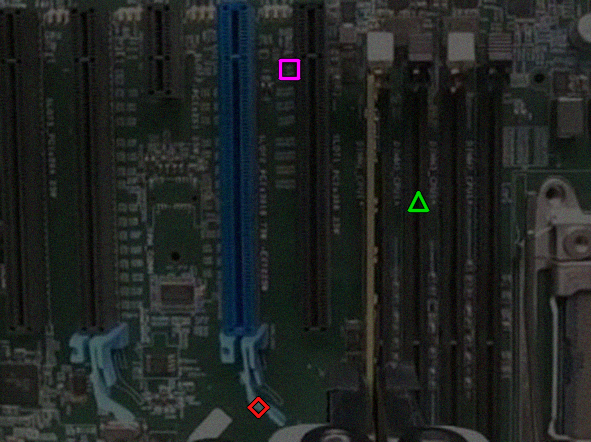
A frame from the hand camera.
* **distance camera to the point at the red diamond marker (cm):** 18.9
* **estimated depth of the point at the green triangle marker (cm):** 19.3
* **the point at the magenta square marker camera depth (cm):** 19.3
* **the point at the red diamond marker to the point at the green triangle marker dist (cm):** 6.9
